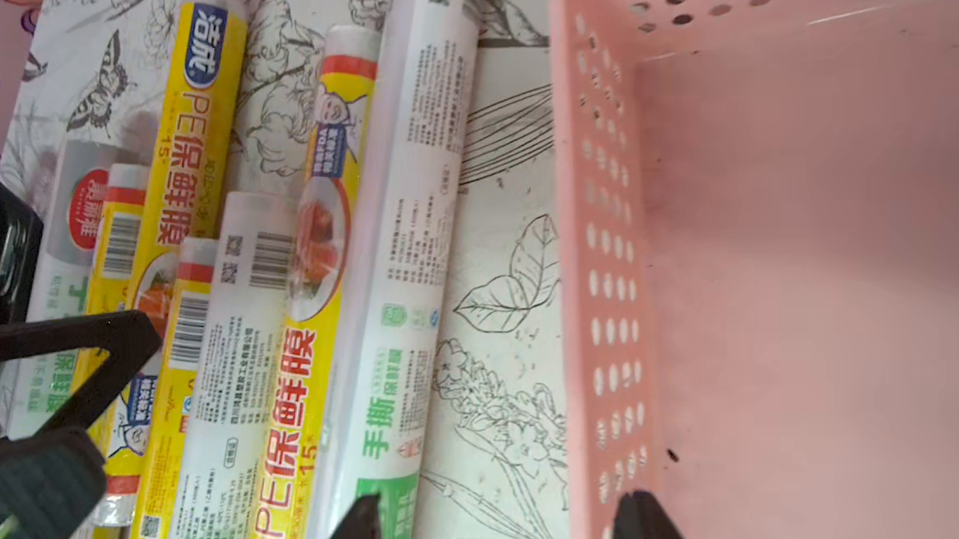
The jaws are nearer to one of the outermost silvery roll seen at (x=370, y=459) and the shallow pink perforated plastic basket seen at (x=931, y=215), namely the outermost silvery roll.
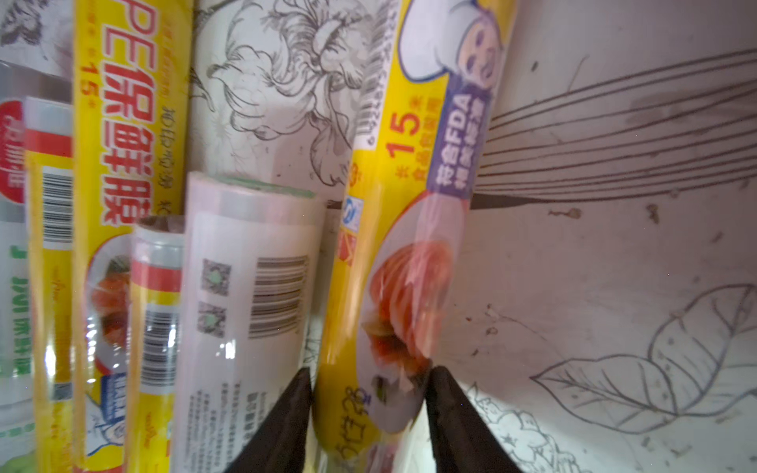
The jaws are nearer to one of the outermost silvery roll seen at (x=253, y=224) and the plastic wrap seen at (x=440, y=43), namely the outermost silvery roll.
